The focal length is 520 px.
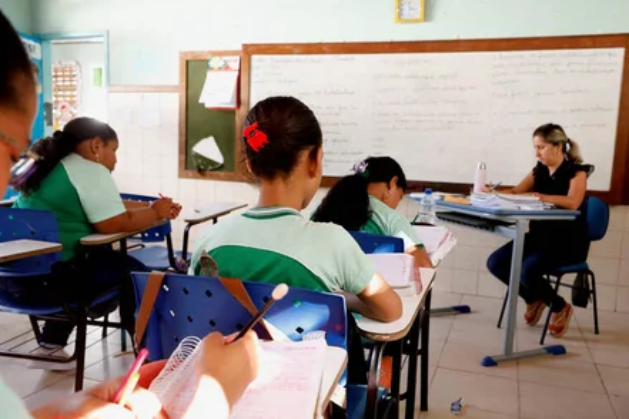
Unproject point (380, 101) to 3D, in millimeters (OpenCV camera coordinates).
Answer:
(509, -831, 3967)

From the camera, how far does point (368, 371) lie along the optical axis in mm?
1332

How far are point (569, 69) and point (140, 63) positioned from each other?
3549 millimetres

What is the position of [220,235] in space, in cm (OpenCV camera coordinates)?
(-23, 6, 126)

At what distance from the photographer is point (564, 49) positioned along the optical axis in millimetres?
3468

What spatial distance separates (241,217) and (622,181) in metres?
3.15

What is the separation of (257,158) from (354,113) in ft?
9.39

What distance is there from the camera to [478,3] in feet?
12.1

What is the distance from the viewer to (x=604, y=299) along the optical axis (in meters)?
3.61

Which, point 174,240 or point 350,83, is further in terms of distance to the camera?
point 174,240

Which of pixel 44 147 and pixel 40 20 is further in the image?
pixel 40 20

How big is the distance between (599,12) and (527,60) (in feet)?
1.78

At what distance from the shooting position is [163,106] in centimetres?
466

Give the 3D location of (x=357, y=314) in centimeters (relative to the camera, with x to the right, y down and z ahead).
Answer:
(11, 27, 131)

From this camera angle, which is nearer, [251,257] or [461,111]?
[251,257]

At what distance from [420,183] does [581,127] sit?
1181 millimetres

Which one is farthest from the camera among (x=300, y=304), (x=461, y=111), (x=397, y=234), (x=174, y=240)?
(x=174, y=240)

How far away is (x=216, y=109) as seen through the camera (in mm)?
4444

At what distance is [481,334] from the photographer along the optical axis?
10.4 feet

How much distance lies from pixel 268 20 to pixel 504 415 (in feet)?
11.2

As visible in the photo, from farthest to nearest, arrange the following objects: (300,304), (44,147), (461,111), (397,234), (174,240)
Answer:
1. (174,240)
2. (461,111)
3. (44,147)
4. (397,234)
5. (300,304)

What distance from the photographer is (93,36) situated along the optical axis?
4859 mm

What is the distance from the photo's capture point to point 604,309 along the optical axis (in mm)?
3603
